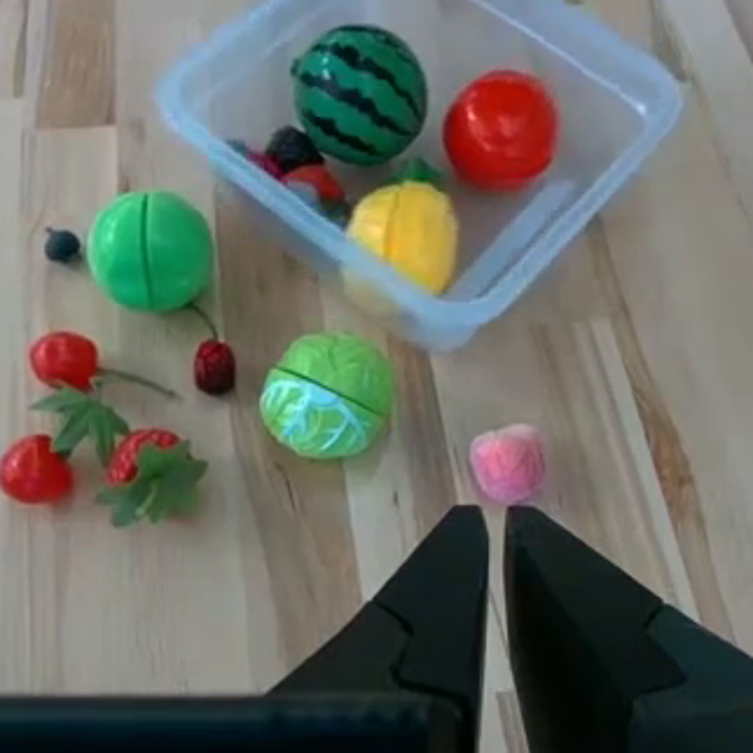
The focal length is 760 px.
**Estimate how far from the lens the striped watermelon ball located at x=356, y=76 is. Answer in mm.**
324 mm

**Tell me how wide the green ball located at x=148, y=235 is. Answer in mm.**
47 mm

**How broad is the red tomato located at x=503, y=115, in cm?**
5.2 cm

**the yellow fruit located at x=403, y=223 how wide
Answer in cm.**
4.2 cm

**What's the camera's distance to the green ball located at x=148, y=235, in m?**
0.298 m

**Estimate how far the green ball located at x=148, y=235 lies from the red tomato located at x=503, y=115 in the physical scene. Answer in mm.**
163 mm

